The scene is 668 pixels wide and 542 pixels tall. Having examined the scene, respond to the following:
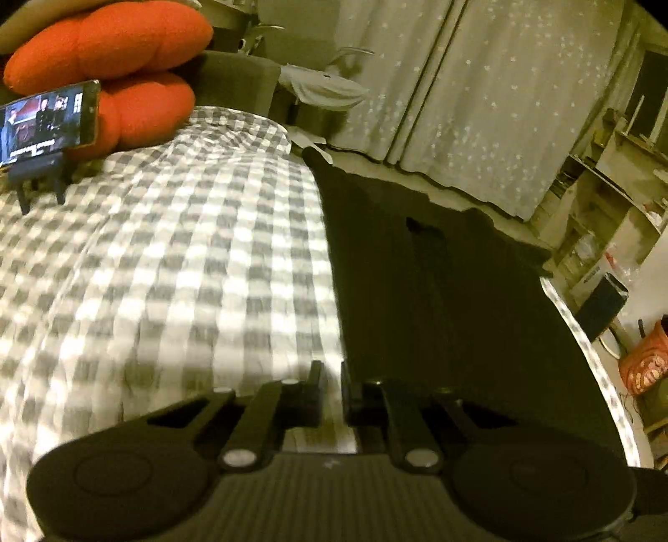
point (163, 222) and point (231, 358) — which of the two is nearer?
point (231, 358)

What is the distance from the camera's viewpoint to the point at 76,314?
0.16 m

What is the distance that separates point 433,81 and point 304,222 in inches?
67.96

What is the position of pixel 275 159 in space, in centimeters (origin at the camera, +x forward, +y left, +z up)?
(41.8, 7.8, 19.4)

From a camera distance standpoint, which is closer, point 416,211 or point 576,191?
point 416,211

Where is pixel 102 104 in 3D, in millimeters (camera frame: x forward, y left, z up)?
(268, 296, 247)

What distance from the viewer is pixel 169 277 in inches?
7.99

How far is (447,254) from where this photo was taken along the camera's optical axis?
0.35 m

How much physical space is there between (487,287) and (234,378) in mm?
283

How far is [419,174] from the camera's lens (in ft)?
6.32

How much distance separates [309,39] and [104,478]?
1759 millimetres

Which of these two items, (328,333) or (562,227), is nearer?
(328,333)

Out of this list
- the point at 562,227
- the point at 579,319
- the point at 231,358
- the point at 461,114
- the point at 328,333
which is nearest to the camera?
the point at 231,358

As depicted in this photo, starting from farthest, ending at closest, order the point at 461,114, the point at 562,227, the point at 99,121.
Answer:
the point at 562,227 > the point at 461,114 > the point at 99,121

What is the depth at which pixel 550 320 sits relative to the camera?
31.3 centimetres

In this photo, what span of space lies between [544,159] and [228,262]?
231.3 cm

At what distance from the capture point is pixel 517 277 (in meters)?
0.36

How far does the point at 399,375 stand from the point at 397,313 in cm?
5.8

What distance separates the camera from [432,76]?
1.41 meters

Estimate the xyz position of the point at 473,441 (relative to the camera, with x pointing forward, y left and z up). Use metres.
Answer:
(0.064, -0.035, -0.036)

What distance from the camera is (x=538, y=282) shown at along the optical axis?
1.222 ft

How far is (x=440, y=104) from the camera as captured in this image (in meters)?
1.52

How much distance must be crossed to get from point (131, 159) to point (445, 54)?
1.80 meters
